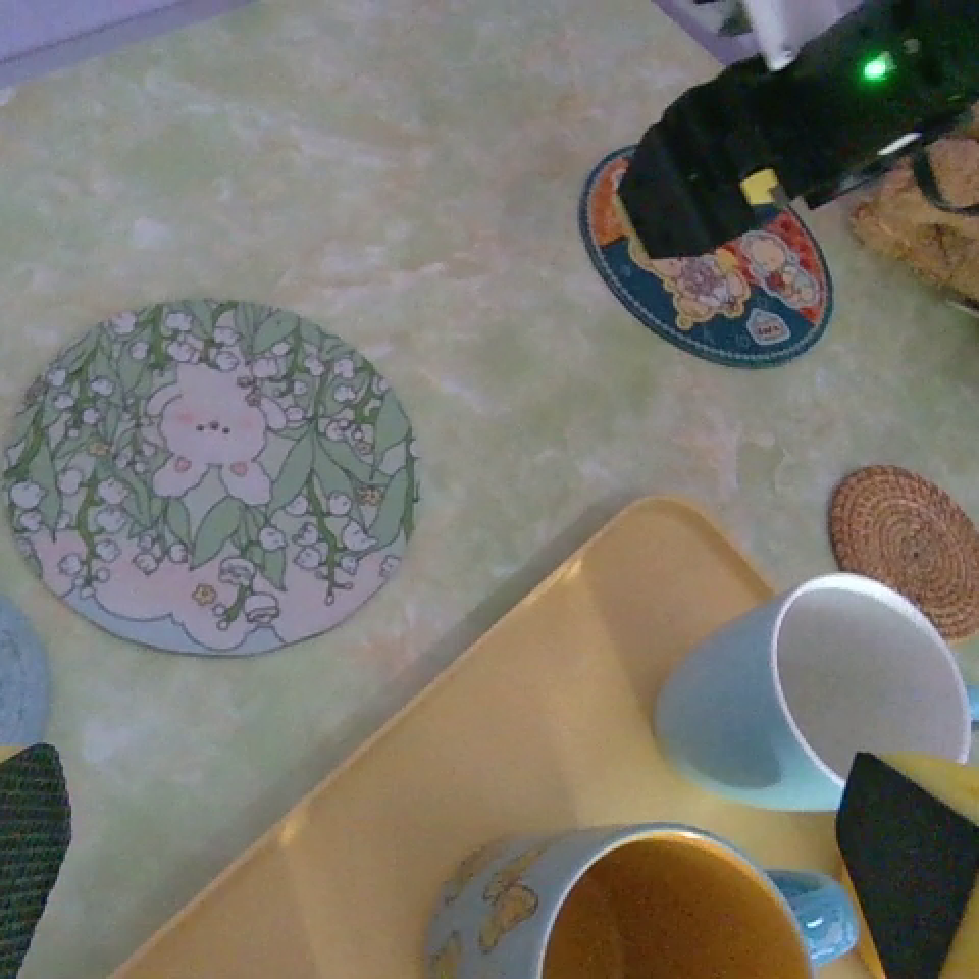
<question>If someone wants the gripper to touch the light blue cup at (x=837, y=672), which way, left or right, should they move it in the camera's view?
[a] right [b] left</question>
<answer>a</answer>
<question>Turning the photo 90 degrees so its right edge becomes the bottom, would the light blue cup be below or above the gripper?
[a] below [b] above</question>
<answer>a</answer>
